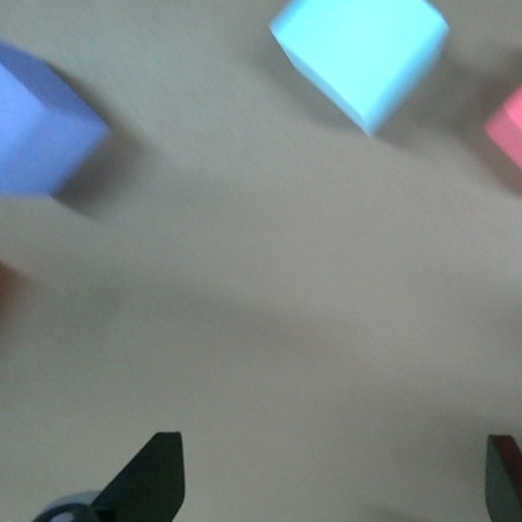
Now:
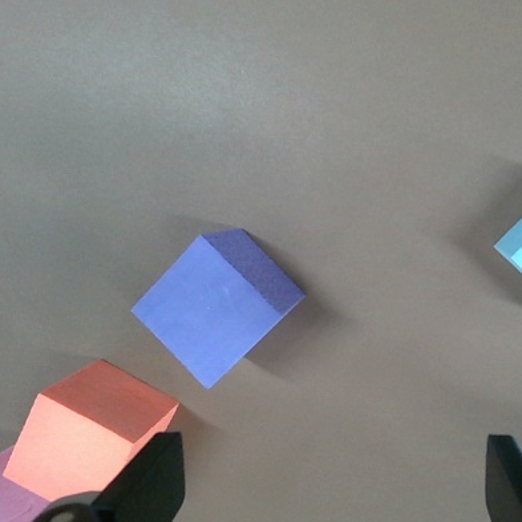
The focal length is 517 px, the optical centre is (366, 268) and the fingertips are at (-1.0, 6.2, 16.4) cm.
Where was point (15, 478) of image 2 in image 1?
out of view
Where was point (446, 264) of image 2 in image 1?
[245, 84]
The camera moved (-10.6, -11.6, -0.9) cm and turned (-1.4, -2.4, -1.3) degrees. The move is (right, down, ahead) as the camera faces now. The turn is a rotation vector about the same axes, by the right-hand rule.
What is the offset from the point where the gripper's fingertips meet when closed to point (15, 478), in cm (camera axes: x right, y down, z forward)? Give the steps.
Same point in image 1: out of view, so can't triangulate
Estimated depth ≈ 29.6 cm
Right of the camera ≈ -20.4 cm
Down from the camera ≈ 12.2 cm
Offset = (right, down, depth) - fingertips = (-20.4, 12.2, 29.6) - (-1.0, 6.2, 16.4) = (-19.4, 6.0, 13.2) cm
Would the fingertips close on that exact spot? no
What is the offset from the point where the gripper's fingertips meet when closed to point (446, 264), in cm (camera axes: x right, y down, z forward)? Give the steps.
Same point in image 1: (245, 84)
Lens distortion: small
With the camera's turn undone = (245, 84) rotated by (1.4, 2.4, 1.3) degrees = (271, 69)
Shift in y = 69 - 264 = -195 px
Pixels from centre = 69 - 268 = -199 px
Depth = (focal length · move down - pixels from centre · move ahead) / shift = (517 · (-11.6) - (-199) · (-0.9)) / (-195) = (-5997.2 - 179.1) / (-195) = -6176.3 / (-195) = 31.7 cm
Right of the camera = (x - centre x) · depth / focal length = (446 - 366) · 31.7 / 517 = 4.9 cm
Down from the camera = (y - centre y) · depth / focal length = (264 - 268) · 31.7 / 517 = -0.2 cm
Offset = (right, down, depth) - fingertips = (4.9, -0.2, 31.7) - (-1.0, 6.2, 16.4) = (5.9, -6.4, 15.3) cm
Would the fingertips close on that exact spot? no
